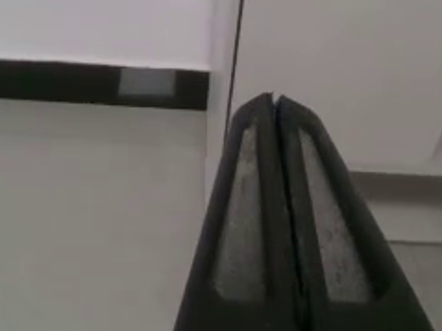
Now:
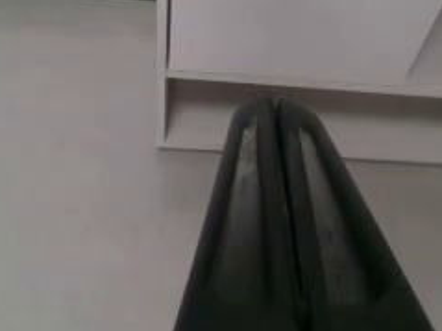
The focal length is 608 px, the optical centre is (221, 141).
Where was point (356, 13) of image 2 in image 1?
[388, 103]
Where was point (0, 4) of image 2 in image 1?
[59, 114]
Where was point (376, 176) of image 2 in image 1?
[408, 256]
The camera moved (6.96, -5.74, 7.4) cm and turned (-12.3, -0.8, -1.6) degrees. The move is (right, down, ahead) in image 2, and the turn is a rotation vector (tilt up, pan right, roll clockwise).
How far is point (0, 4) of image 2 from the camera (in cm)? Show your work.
Match in image 1: (59, 114)
Lens distortion: small
Without the rotation = (59, 114) rotated by (12.3, 0.8, 1.6) degrees = (65, -24)
Shift in x = 65 - 0 = 65 px
Pixels from centre = 65 - 221 = -156 px
Depth = (focal length * move right - pixels from centre * move ahead) / shift = (608 * 6.96 - (-156) * 7.4) / 65 = (4231.68 - (-1154.4)) / 65 = 5386.08 / 65 = 82.9 cm
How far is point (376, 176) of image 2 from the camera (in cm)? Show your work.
Match in image 1: (408, 256)
Lens distortion: small
Without the rotation = (408, 256) rotated by (12.3, 0.8, 1.6) degrees = (412, 130)
Shift in y = 130 - 176 = -46 px
Pixels from centre = 130 - 141 = -11 px
Depth = (focal length * move down - pixels from centre * move ahead) / shift = (608 * (-5.74) - (-11) * 7.4) / (-46) = (-3489.92 - (-81.4)) / (-46) = -3408.52 / (-46) = 74.1 cm
